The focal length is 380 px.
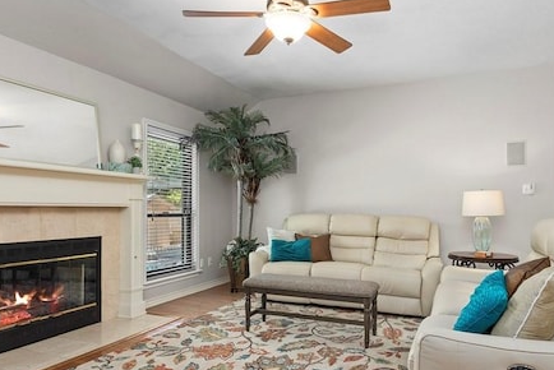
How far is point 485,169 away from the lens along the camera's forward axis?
4.35m

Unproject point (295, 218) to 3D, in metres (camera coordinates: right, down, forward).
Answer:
(0.25, 0.45, 4.92)

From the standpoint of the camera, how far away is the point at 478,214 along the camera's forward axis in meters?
3.72

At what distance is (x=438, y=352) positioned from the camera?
1.44 meters

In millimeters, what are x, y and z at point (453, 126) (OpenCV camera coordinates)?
(2143, -693, 4530)

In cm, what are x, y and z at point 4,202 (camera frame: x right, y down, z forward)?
(-193, 13, 285)

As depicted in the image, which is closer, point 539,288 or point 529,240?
point 539,288

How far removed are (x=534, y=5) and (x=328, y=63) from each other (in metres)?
1.92

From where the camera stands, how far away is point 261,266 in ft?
14.4

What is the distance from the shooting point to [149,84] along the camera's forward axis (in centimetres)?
436

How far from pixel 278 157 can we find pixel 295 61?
140 cm

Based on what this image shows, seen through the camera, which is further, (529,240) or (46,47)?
(529,240)

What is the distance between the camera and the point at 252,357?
2.65 meters

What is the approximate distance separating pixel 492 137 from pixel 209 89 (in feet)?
11.2

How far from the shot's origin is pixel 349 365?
8.18 ft

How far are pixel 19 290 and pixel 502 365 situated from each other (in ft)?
11.1

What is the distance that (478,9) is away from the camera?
2951 millimetres

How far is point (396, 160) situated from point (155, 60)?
299cm

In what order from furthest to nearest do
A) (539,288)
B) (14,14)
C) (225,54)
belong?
(225,54) → (14,14) → (539,288)

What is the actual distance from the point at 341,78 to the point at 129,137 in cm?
251

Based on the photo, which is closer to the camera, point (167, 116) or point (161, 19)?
point (161, 19)

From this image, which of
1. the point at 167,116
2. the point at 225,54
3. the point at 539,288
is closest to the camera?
the point at 539,288

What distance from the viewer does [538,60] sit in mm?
3973
